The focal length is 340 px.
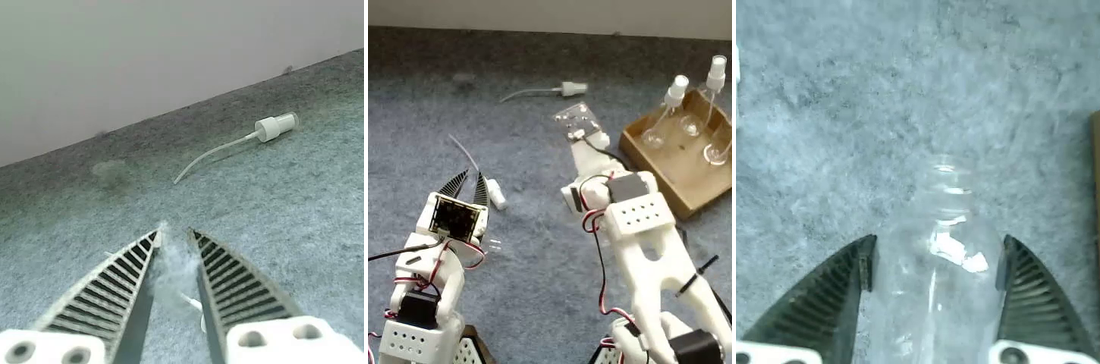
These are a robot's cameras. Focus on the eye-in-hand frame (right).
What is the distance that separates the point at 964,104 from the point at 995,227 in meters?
0.07

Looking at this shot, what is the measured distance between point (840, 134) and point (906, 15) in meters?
0.08

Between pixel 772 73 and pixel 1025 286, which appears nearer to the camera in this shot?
pixel 1025 286

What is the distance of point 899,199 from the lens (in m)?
0.19

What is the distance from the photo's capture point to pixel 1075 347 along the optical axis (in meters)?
0.08

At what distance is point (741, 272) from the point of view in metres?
0.19

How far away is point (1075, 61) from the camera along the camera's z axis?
203 mm

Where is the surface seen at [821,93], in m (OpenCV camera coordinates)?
(-0.054, -0.049, 0.189)

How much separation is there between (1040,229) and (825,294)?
0.14 meters

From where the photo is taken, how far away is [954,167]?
0.645 ft

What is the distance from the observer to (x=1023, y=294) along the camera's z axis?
0.316ft

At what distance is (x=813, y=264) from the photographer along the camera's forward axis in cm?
18.9

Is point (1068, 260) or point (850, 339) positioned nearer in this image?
point (850, 339)

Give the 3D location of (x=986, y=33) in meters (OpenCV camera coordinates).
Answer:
(0.039, -0.085, 0.198)

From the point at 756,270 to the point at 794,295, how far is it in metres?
0.11

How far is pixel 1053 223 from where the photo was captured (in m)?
0.20

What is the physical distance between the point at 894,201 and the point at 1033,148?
3.40 inches

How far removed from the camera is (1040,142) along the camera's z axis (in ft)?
0.66

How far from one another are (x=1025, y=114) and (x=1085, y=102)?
3.7 cm

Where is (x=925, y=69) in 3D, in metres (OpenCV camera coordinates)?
(0.004, -0.064, 0.195)

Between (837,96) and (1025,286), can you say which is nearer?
(1025,286)
